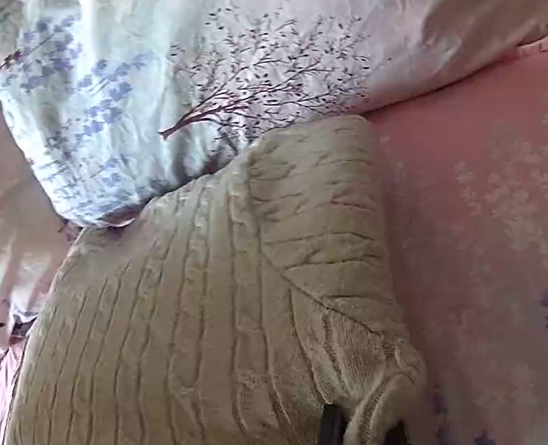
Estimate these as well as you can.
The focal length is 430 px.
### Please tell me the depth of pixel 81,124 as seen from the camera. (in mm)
288mm.

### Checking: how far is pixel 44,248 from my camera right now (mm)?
362mm.

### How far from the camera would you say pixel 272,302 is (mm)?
150mm.

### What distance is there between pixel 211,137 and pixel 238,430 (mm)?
201mm.

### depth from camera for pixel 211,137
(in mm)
283mm.

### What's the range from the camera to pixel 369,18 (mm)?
215mm.

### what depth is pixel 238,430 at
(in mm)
128mm.

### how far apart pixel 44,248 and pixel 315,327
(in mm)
327mm.

